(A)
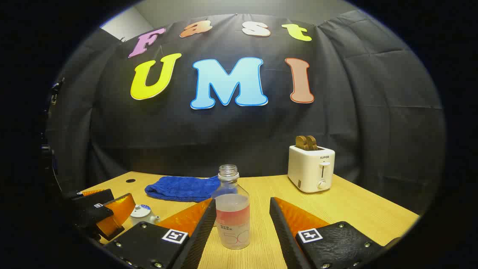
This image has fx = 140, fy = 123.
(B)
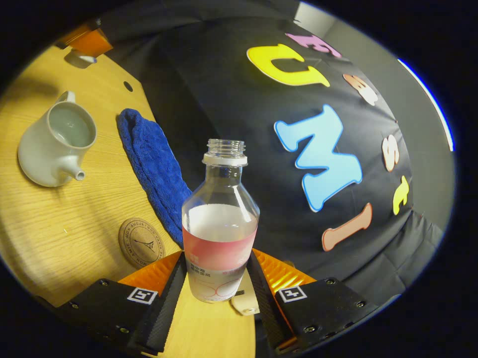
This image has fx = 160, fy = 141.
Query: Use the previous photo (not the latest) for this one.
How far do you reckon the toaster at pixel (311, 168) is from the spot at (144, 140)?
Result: Approximately 30.9 in.
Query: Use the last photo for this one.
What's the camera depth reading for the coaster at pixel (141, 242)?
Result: Looks like 6.3 in.
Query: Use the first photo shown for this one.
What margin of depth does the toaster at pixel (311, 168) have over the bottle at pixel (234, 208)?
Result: Close to 8.1 in.
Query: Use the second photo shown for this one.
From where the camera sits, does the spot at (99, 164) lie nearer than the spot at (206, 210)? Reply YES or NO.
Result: NO
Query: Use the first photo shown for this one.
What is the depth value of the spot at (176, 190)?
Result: Roughly 15.4 in from the viewpoint.
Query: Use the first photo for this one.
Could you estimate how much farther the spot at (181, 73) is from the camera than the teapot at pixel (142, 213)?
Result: Roughly 17.4 in farther from the camera.
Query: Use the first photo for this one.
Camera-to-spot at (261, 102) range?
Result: The camera is 23.9 in from the spot at (261, 102).
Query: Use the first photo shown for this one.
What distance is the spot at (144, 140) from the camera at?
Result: Somewhere near 24.2 in.
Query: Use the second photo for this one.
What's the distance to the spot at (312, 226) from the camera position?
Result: It's 20.7 in away.
